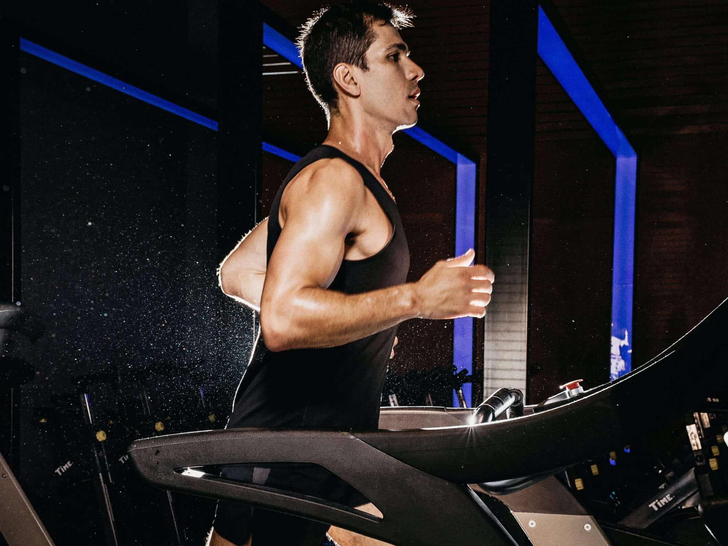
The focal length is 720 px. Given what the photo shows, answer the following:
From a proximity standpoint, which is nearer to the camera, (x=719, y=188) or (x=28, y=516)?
(x=28, y=516)

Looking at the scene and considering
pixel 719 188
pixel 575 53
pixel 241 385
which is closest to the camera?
pixel 241 385

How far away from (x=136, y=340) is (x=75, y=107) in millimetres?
1696

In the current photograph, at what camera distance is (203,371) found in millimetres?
5530

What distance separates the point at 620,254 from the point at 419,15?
11.7ft

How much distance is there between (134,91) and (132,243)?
109 cm

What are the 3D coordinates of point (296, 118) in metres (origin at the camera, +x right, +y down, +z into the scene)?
(-0.70, -1.60, 7.44)

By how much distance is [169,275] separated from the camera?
223 inches

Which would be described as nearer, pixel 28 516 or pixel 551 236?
pixel 28 516

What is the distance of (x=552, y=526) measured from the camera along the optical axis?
5.60ft

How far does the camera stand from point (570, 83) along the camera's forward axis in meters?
4.39

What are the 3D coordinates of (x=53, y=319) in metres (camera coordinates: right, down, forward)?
(-1.94, 0.29, 4.41)

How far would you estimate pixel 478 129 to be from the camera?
7.86 meters

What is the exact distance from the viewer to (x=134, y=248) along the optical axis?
5.21 m

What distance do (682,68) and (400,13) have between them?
5361 millimetres

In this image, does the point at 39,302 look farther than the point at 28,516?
Yes

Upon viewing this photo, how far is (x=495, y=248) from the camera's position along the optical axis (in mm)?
2653

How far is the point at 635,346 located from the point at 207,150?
5.04 meters

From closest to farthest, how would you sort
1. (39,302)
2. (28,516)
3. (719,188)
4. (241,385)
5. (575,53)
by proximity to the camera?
(241,385)
(28,516)
(575,53)
(39,302)
(719,188)

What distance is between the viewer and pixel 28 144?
13.8 feet

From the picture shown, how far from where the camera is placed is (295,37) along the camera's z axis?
12.3 feet

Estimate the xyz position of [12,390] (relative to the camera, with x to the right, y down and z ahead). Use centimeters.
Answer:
(-165, 55, 332)

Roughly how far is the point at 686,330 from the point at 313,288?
7410 millimetres
